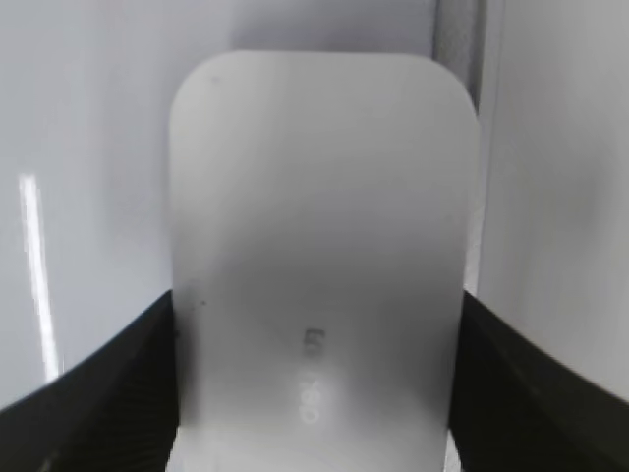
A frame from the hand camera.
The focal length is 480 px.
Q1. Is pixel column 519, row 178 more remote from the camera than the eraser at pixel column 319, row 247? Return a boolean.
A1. True

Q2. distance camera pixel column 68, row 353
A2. About 16.7 centimeters.

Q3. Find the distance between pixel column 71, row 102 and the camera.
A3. About 15.1 centimeters.

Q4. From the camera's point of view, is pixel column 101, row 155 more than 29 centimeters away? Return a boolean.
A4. False

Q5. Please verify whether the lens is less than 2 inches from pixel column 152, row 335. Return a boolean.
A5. False

